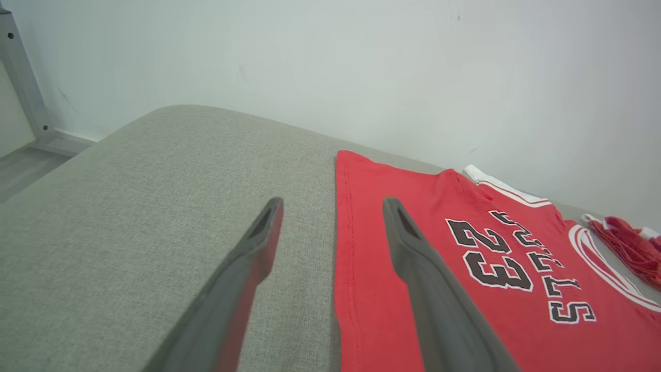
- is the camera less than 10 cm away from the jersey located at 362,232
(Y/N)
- N
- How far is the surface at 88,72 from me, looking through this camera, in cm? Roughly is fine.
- Roughly 54 cm
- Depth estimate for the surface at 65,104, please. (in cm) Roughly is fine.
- Roughly 58 cm
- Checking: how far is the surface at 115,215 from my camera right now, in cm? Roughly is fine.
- Roughly 21 cm
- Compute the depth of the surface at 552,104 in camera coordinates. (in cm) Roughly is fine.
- Roughly 53 cm
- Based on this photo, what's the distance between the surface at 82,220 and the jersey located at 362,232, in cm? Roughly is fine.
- Roughly 24 cm
